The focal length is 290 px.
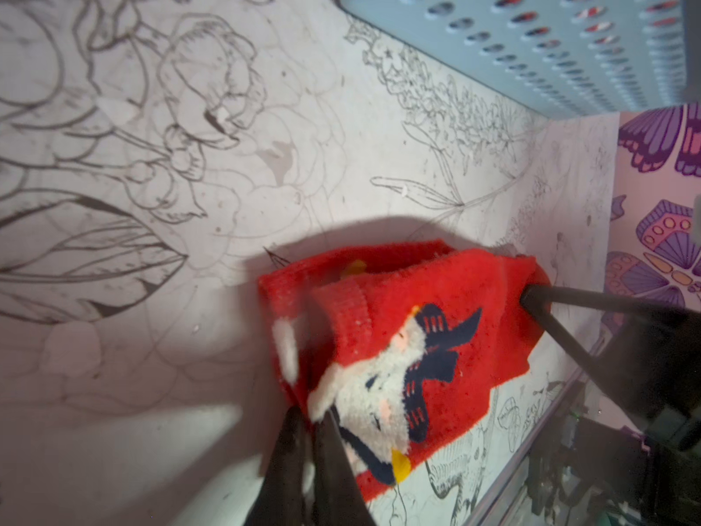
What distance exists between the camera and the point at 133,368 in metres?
0.068

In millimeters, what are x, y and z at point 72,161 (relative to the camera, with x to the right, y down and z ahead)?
(-60, -21, 56)

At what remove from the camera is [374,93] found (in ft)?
0.401

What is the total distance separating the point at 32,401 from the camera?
2.15 inches

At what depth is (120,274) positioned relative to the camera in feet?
0.210

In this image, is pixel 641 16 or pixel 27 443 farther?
pixel 641 16

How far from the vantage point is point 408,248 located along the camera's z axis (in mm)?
135

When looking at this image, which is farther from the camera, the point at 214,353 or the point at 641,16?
the point at 641,16

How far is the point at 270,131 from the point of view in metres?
0.090

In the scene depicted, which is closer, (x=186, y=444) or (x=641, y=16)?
(x=186, y=444)

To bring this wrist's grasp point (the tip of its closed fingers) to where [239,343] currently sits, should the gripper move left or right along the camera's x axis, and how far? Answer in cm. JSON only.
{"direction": "left", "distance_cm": 2.2}

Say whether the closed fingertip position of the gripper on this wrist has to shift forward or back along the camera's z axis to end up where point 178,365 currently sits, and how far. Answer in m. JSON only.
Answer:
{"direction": "back", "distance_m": 0.020}

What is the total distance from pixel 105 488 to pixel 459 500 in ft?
0.755

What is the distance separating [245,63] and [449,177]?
12.3 centimetres

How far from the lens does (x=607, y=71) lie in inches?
6.49

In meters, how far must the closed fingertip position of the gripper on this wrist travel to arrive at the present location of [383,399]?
0.028

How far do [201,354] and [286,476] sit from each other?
38mm

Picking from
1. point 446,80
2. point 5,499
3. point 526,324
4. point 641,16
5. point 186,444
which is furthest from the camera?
point 526,324

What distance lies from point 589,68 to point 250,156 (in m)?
0.175

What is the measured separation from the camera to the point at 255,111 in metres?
0.085

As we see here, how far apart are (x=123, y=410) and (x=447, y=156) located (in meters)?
0.172

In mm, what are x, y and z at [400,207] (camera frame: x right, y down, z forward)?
(22, -25, 142)

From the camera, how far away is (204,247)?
0.078m

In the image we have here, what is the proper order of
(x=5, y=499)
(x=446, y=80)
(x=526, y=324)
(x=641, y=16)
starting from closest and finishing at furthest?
(x=5, y=499), (x=641, y=16), (x=446, y=80), (x=526, y=324)

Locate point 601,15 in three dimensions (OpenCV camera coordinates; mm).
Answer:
(87, -82, 116)

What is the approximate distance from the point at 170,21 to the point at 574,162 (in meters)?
0.420

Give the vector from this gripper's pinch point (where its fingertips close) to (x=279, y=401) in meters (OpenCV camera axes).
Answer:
(-0.012, -0.003, 0.006)
